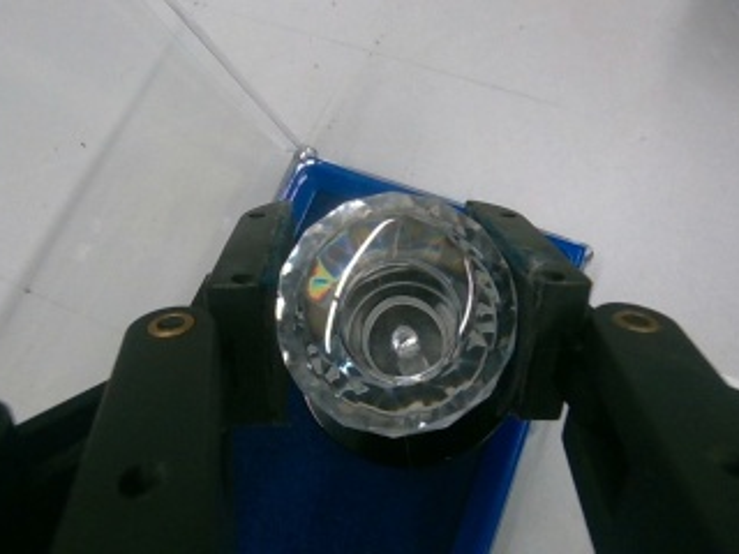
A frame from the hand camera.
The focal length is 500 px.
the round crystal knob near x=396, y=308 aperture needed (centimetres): 4
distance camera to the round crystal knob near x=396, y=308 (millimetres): 88
